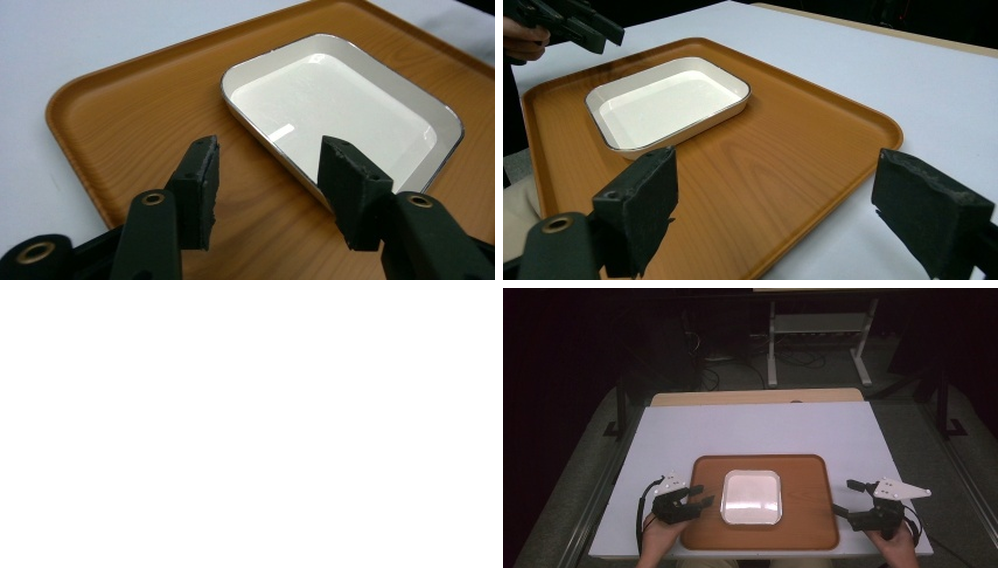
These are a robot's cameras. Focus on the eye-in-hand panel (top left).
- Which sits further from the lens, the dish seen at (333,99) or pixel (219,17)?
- Pixel (219,17).
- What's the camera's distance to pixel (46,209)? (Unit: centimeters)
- 14.3 cm.
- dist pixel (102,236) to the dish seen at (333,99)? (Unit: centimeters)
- 20.5 cm.
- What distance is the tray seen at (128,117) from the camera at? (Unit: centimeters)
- 18.3 cm.
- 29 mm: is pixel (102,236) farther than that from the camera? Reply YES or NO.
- YES.
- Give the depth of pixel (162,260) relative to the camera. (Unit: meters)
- 0.050 m.
